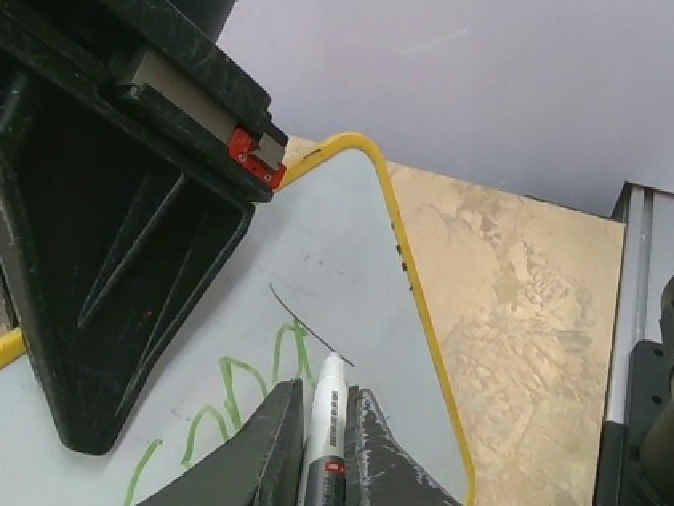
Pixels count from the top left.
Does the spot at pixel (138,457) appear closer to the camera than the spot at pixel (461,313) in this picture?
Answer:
yes
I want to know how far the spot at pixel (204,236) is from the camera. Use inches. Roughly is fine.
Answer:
~7 in
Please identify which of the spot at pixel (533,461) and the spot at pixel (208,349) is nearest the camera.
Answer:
the spot at pixel (208,349)
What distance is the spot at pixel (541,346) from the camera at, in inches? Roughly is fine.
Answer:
~16 in
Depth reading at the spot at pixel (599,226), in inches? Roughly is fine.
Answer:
~20 in
